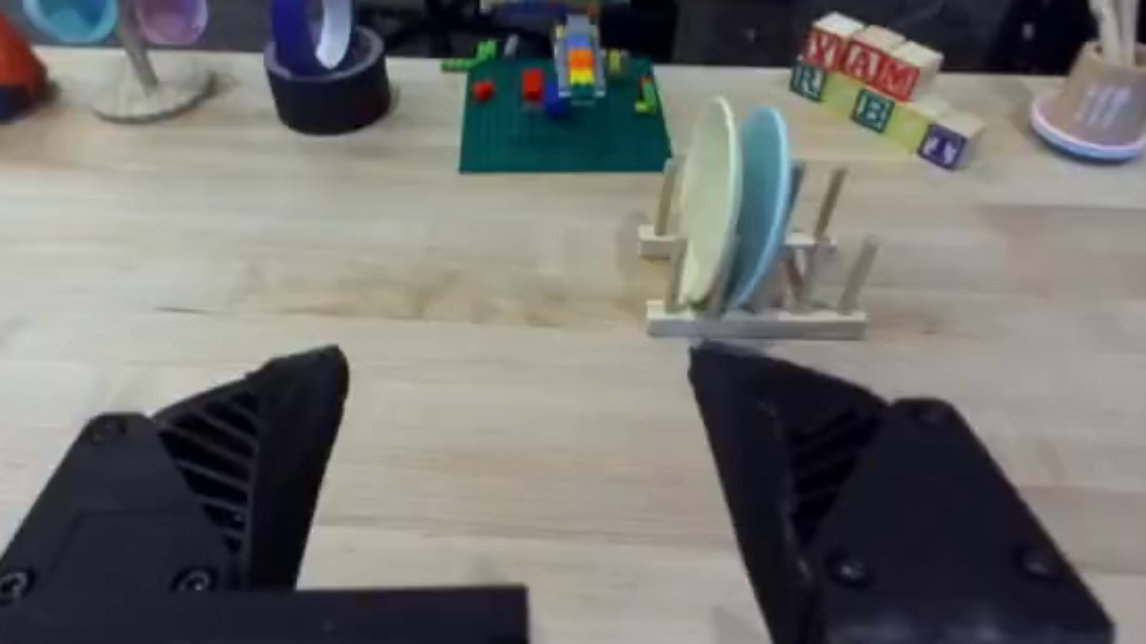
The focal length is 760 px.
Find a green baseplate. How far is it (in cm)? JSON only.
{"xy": [609, 140], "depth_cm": 58.6}
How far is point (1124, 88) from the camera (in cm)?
53.2
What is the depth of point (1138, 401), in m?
0.420
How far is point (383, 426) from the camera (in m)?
0.412
